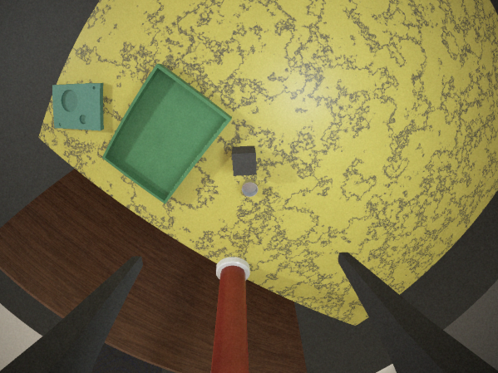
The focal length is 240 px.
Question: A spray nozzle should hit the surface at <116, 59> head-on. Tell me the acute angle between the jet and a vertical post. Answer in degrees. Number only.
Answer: 0

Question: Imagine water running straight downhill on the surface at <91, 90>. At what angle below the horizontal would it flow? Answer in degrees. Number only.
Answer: 1

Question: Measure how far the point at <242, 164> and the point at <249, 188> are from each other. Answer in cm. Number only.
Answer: 8

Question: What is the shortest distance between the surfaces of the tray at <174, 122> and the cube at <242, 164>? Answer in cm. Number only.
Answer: 4

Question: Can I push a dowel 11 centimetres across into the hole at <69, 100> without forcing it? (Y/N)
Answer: N

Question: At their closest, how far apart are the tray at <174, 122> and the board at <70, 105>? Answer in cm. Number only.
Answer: 3

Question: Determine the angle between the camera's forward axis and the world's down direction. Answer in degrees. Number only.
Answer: 27

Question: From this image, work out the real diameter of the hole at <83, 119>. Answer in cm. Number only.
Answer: 2

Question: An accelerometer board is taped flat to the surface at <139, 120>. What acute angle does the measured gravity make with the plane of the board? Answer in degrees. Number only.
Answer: 90

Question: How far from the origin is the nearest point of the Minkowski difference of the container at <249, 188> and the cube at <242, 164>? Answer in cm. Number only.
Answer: 3

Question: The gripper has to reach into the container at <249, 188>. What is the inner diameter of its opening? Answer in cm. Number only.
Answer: 3

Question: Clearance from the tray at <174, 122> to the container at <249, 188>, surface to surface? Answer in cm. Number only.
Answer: 10

